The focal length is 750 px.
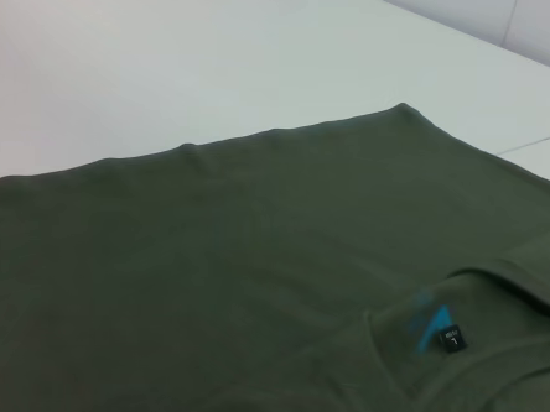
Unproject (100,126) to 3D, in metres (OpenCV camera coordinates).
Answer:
(-0.134, -0.061, 0.583)

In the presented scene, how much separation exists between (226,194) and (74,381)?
20.5 cm

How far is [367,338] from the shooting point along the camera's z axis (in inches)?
15.49

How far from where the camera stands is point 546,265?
1.648 ft

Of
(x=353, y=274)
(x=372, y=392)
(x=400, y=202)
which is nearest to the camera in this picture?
(x=372, y=392)

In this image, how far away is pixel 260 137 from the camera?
2.003 ft

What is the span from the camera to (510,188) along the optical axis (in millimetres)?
594

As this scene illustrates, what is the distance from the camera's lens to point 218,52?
784 mm

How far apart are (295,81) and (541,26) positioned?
0.381 m

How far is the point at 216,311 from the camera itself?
0.402 m

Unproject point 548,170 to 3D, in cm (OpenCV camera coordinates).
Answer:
(23.5, -3.1, 65.6)

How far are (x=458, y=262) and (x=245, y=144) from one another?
19.8 centimetres

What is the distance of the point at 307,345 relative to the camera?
0.387 m

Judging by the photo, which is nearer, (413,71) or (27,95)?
(27,95)

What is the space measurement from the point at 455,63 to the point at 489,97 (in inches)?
4.11

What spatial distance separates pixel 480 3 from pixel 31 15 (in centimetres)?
56.8

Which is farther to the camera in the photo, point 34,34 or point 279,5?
point 279,5

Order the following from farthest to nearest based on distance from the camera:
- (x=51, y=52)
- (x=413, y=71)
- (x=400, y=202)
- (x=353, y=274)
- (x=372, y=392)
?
1. (x=413, y=71)
2. (x=51, y=52)
3. (x=400, y=202)
4. (x=353, y=274)
5. (x=372, y=392)

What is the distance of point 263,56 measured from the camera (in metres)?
0.797

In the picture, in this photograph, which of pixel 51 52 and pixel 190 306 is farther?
pixel 51 52

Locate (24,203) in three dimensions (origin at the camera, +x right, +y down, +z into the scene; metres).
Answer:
(-0.155, -0.002, 0.468)

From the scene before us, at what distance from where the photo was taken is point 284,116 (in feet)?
2.172

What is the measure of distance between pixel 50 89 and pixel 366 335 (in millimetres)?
368
